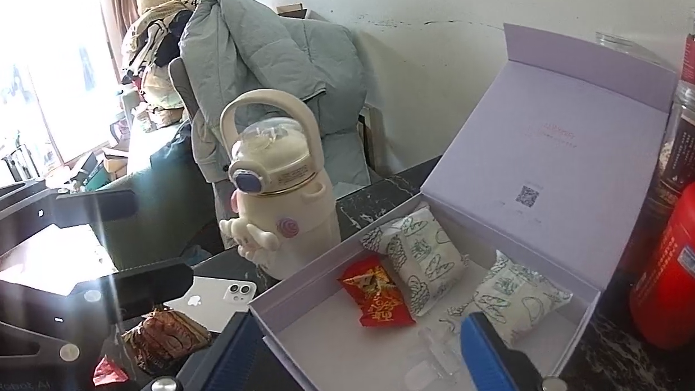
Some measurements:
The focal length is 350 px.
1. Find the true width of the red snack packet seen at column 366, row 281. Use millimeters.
about 41 millimeters
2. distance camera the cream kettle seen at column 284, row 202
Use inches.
about 11.7 inches
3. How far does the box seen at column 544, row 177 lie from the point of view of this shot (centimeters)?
about 31.2 centimeters
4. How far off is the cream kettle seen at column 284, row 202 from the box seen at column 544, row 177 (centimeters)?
about 25.5 centimeters
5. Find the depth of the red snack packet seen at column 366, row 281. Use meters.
about 0.326 meters
